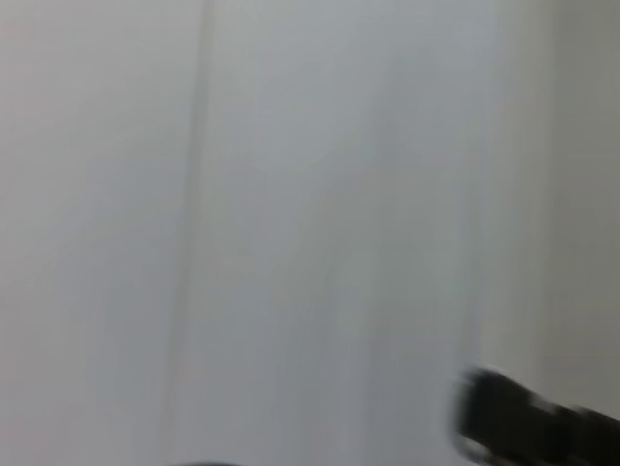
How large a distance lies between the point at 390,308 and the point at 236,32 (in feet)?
1.25

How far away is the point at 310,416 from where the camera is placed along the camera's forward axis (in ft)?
2.64

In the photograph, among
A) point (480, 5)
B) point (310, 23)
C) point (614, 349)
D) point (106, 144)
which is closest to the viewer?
point (106, 144)

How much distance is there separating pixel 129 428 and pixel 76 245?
0.13 meters

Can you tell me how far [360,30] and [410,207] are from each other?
0.714 feet

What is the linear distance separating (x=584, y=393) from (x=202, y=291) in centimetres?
107.2

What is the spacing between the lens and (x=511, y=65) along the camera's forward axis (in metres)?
1.37

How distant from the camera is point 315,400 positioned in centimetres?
81.5

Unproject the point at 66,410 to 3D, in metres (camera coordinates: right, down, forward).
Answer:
(-0.149, 0.109, 0.542)

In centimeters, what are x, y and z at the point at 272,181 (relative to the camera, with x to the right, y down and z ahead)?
(-3.2, -4.4, 75.3)

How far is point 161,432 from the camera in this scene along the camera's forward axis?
0.62 m

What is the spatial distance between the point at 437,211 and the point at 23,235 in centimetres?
66.4

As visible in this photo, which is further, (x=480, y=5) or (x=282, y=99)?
(x=480, y=5)

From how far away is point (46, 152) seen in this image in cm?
53.2

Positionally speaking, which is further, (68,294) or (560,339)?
(560,339)

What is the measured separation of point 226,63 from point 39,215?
0.23 meters

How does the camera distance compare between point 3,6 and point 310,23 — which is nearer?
point 3,6

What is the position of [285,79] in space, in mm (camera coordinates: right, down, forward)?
(-21, -135, 775)

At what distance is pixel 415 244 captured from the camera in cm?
103.1

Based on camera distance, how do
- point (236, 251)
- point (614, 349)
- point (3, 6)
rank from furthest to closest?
point (614, 349), point (236, 251), point (3, 6)

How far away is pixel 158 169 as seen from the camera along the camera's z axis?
622mm

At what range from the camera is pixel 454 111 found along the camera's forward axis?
3.769 feet

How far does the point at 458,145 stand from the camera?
1164 mm
